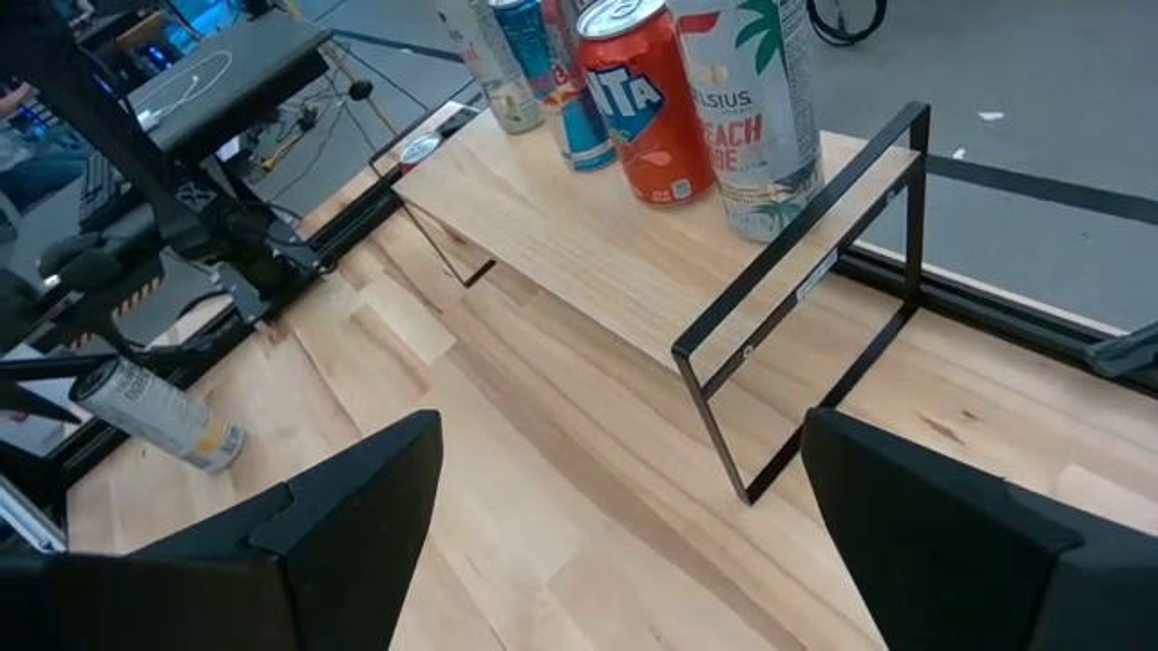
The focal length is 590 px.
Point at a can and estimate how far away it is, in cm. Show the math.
Position in the image: (742, 37)
Endpoints: (703, 125), (811, 96)
Size in pixels = √((811 - 703)² + (125 - 96)²) = 112 px
Actual size ≈ 5.1 cm
Distance from the camera = focal length × actual size / size in pixels = 590 × 5.1 / 112 = 26.9 cm
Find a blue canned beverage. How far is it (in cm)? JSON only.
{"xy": [556, 87], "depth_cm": 40.2}
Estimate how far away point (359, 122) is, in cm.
335.9
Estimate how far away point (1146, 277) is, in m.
1.22
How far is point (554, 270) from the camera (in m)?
0.40
